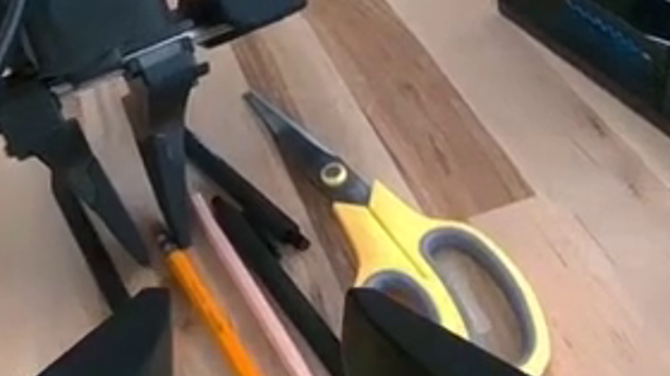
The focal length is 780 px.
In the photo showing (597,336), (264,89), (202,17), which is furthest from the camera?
(264,89)

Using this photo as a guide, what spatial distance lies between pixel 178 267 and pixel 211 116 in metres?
0.10

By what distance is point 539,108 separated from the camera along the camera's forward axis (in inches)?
14.13

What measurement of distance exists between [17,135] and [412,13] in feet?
0.73

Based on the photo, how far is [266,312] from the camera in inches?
11.82

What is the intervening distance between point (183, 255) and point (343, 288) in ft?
0.23

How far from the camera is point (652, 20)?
0.38 metres

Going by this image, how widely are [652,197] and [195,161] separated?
0.619 ft

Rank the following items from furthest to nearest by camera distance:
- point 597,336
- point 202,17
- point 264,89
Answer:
point 264,89, point 202,17, point 597,336

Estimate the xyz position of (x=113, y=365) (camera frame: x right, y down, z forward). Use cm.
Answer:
(-2.2, 1.8, 7.6)

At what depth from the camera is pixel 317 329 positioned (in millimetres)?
292

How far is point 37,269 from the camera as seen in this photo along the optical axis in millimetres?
330

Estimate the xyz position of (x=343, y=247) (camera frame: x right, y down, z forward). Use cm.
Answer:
(0.2, 2.4, 32.1)

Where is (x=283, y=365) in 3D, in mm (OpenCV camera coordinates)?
(-20, 65, 287)

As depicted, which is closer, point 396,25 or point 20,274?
point 20,274

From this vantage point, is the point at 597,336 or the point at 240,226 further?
the point at 240,226

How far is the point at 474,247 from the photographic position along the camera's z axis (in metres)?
0.31

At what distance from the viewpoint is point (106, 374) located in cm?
7.4

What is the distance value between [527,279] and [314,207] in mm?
89

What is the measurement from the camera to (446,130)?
357 millimetres

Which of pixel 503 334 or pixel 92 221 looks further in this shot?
pixel 92 221

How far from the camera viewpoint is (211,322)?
0.30 m

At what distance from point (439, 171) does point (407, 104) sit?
4.5cm
